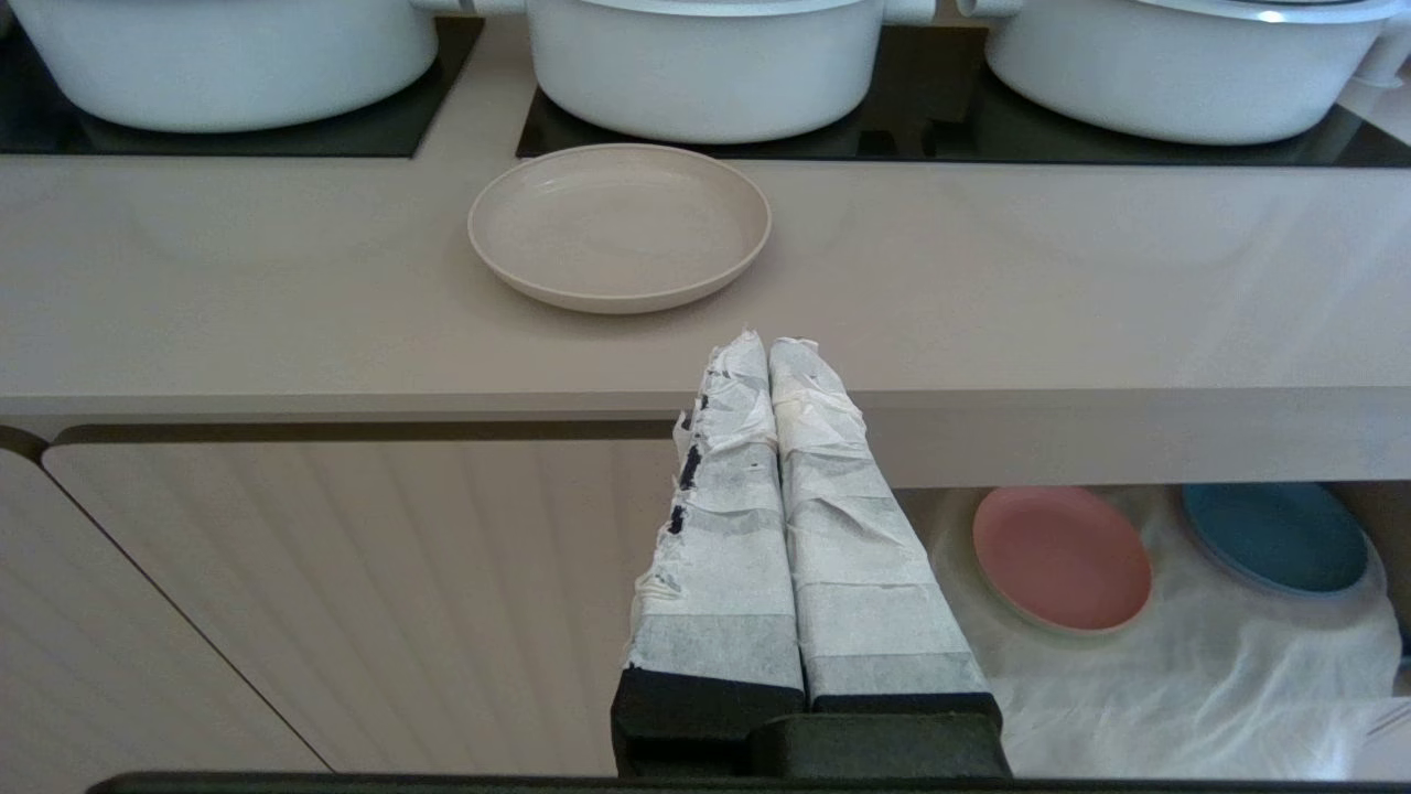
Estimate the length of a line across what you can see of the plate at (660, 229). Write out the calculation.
Real span ≈ 19.7 cm
Opposite edges: (466, 229), (771, 229)
Apparent span = 771 − 466 = 305 px
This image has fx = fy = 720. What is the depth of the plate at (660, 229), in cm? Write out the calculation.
Distance from the camera = focal length × real span ÷ apparent span = 720 × 19.7 ÷ 305 = 46.5 cm
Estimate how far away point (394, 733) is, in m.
0.708
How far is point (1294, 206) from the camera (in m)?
0.564
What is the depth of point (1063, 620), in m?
0.767
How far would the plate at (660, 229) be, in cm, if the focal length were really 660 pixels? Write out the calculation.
Distance from the camera = focal length × real span ÷ apparent span = 660 × 19.7 ÷ 305 = 42.6 cm
